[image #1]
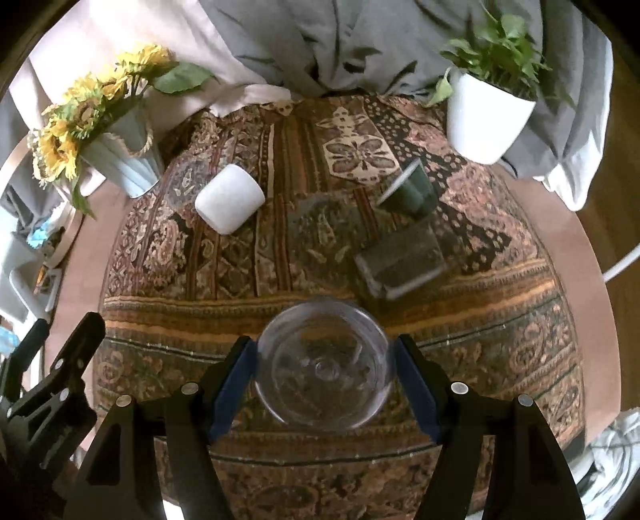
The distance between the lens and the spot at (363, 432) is 185 millimeters.
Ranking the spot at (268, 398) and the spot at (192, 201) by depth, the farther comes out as the spot at (192, 201).
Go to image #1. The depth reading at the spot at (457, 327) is 218 millimeters.
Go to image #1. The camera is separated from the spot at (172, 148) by 390 millimeters.
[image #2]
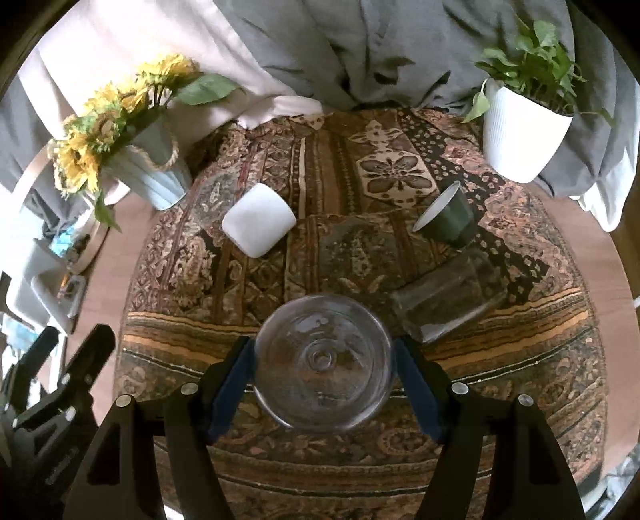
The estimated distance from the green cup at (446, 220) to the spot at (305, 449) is 250 millimeters.
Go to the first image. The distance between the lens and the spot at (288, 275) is 257 millimeters.
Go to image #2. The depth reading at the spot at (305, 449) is 181 millimeters.
